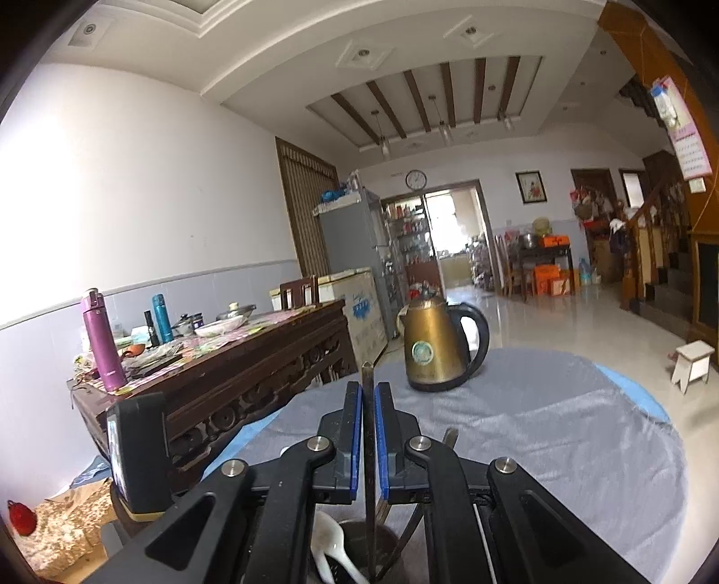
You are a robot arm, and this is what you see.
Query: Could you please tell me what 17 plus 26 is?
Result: 17 plus 26 is 43.
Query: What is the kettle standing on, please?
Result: It is standing on a table covered with a grey cloth.
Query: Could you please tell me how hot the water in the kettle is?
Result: I'm sorry, but I can't tell the water's temperature from a photo.
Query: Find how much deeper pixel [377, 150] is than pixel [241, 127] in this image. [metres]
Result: Roughly 1.89 meters.
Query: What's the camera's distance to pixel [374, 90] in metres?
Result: Roughly 2.19 meters from the viewpoint.
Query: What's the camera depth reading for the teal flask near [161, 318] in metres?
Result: I'd estimate 1.02 meters.
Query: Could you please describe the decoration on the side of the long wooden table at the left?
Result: Ornate carved openwork
